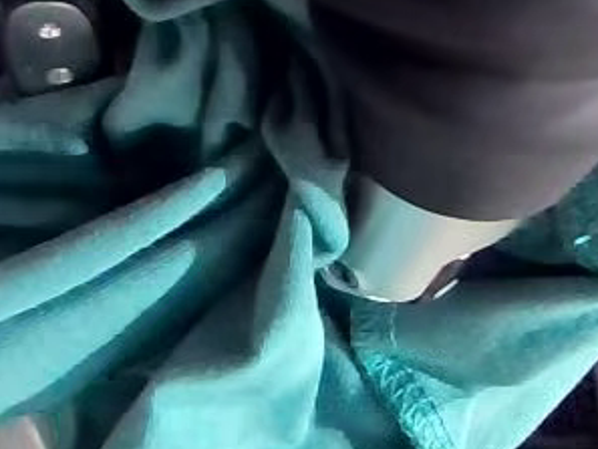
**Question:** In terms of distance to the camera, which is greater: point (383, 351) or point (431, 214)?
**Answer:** point (383, 351)

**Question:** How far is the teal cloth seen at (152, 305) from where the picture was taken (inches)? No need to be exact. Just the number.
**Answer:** 3

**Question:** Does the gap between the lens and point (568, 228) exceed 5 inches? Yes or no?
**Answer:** no

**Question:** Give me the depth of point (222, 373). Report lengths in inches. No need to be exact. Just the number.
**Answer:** 3

